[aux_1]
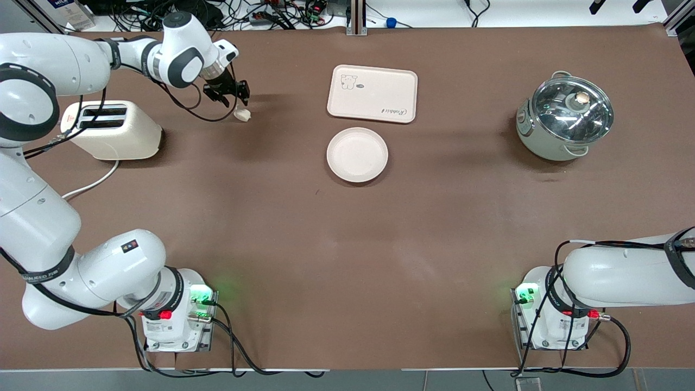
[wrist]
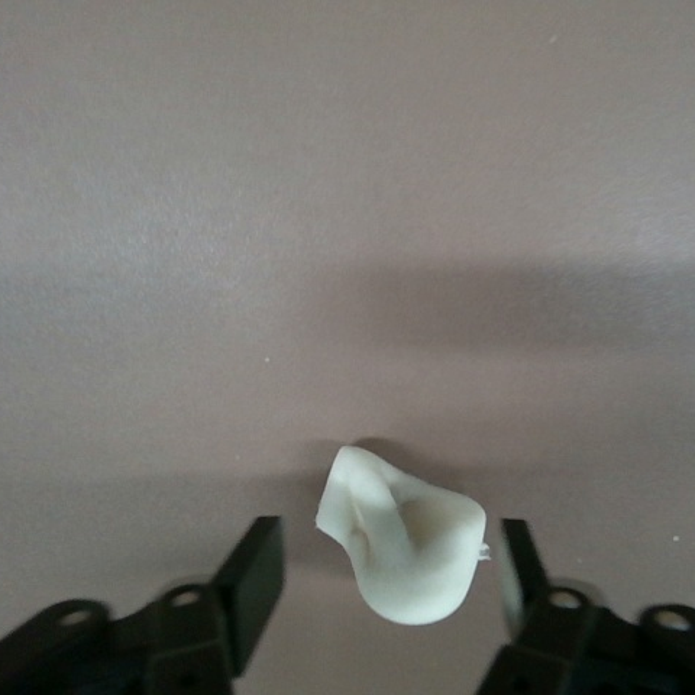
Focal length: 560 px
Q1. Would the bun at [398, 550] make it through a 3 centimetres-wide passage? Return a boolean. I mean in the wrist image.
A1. false

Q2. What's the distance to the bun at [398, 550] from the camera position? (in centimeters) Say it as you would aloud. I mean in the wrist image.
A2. eighteen centimetres

